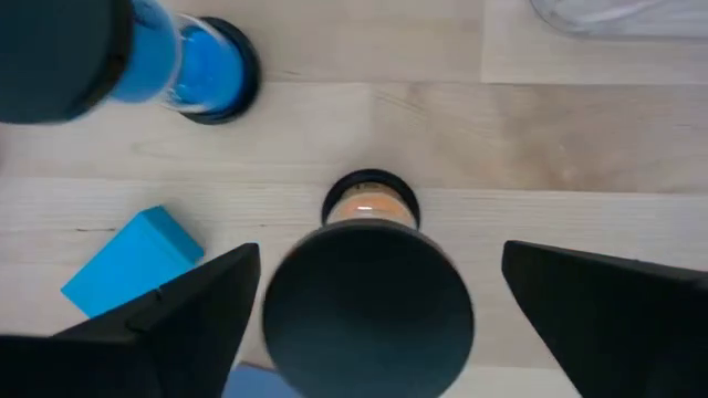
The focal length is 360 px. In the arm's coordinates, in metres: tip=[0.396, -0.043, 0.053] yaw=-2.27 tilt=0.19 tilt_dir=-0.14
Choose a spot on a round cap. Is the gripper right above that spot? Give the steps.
Round cap: at (370, 320)
Spot straight below the gripper: (387, 258)
Error right in the image ≈ -0.004 m
Error up in the image ≈ 0.000 m
Image right, in the arm's axes = (cos(yaw), sin(yaw)) = (cos(-2.27), sin(-2.27)) = (-0.644, -0.765)
Image up, in the arm's axes = (-sin(yaw), cos(yaw)) = (0.765, -0.644)
Move = error right × image right + error up × image up = -0.004 × (-0.644, -0.765) + 0.000 × (0.765, -0.644) = (0.003, 0.003) m
New position = tip + move = (0.396, -0.043) + (0.003, 0.003) = (0.399, -0.040) m
Distance to move = √(0.003² + 0.003²) = 0.004 m
Lined up (within 0.02 m)? 0.004 < 0.02, so yes
